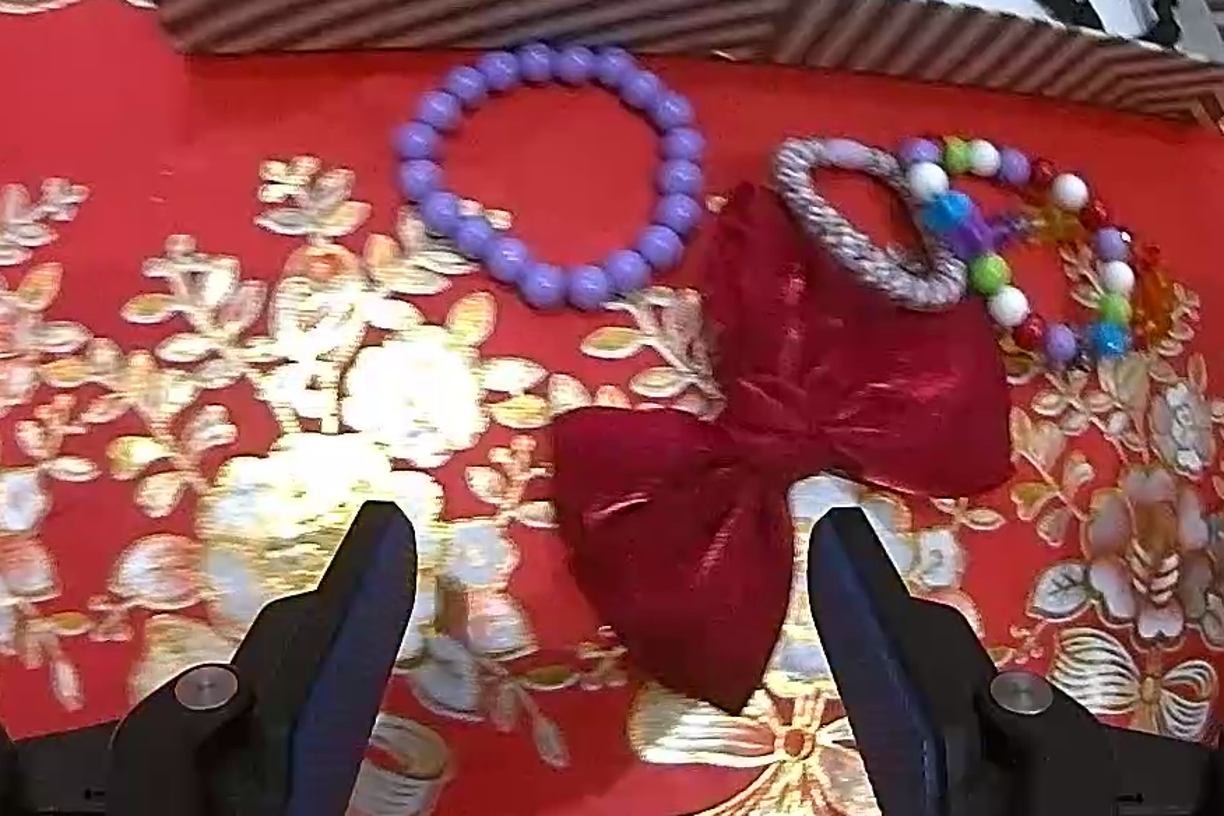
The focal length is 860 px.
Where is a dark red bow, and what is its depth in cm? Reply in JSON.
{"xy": [774, 443], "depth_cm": 16.7}
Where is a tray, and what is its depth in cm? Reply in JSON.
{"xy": [690, 17], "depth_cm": 19.1}
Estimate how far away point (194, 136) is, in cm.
18.6
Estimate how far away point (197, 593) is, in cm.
15.6
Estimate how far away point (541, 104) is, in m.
0.20
